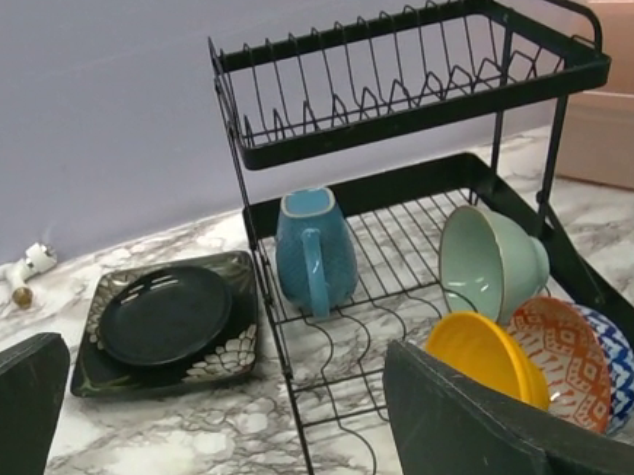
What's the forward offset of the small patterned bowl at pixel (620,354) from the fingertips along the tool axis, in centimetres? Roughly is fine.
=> 12
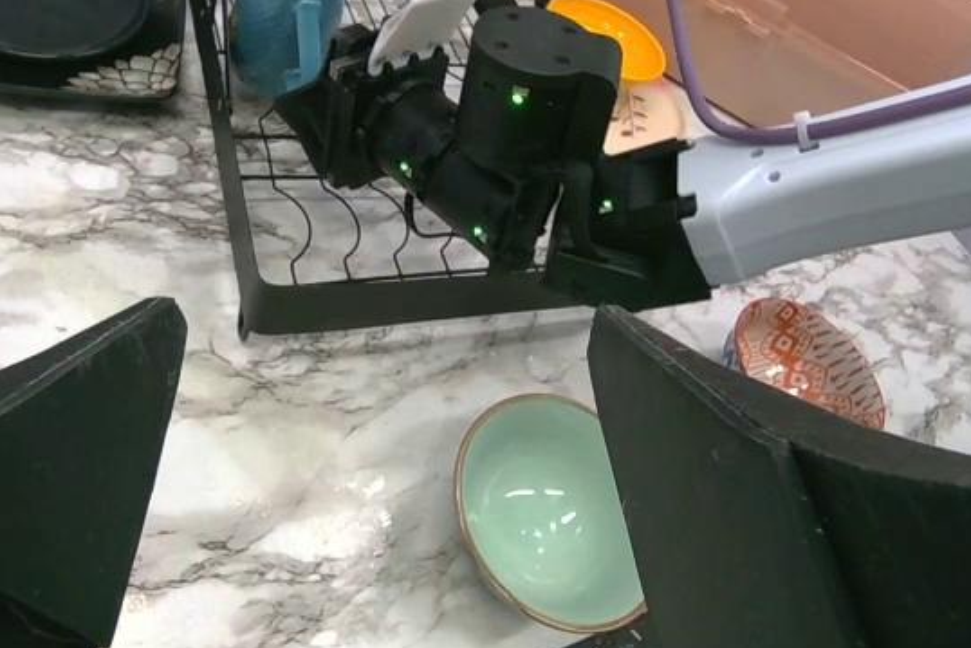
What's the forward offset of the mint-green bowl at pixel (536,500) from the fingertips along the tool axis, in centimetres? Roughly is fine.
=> 6
